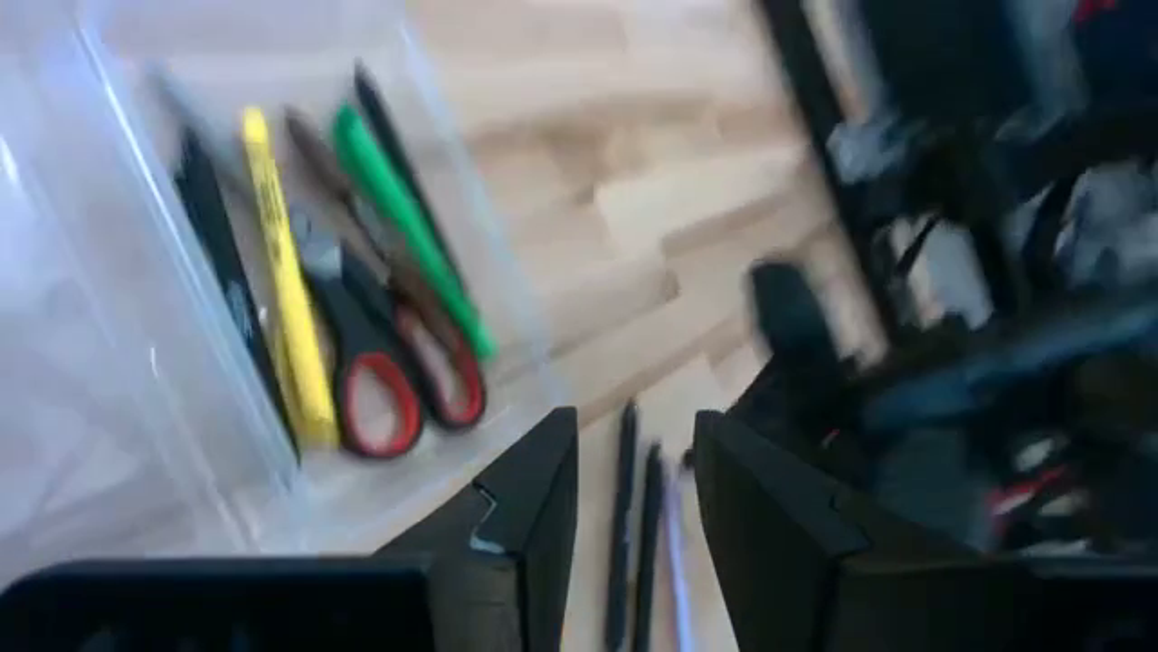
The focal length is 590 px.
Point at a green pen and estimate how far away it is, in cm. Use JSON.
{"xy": [408, 229], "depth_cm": 27.9}
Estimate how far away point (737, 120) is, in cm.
51.8
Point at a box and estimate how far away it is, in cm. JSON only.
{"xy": [109, 363], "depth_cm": 20.8}
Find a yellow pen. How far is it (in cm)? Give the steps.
Pixel: (286, 272)
Edge pixels: (242, 114), (319, 444)
Size in pixels = sqrt((319 - 242)^2 + (444 - 114)^2) = 339 px
Physical size ≈ 14.0 cm
Depth = focal length * physical size / size in pixels = 590 * 14.0 / 339 = 24.4 cm
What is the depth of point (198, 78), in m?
0.25
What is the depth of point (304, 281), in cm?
25.1
